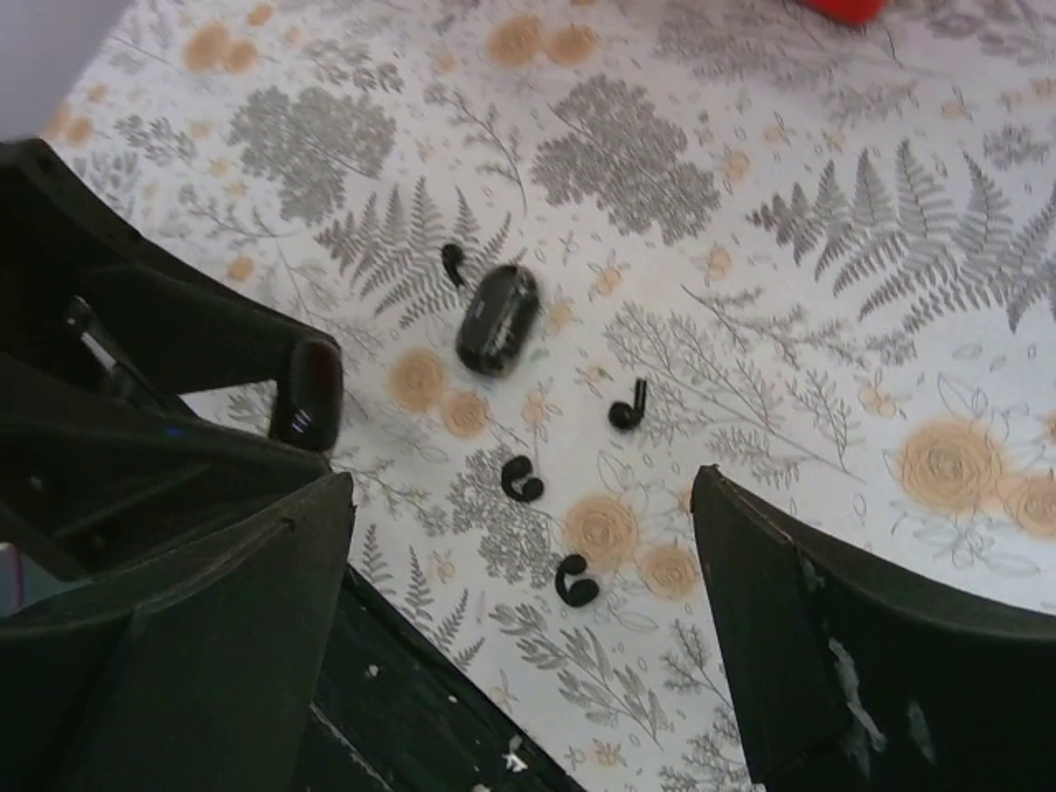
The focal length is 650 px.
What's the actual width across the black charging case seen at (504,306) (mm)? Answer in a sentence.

The black charging case seen at (504,306) measures 37 millimetres across.

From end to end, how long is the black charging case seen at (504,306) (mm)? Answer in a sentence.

Physically, the black charging case seen at (504,306) is about 65 millimetres in length.

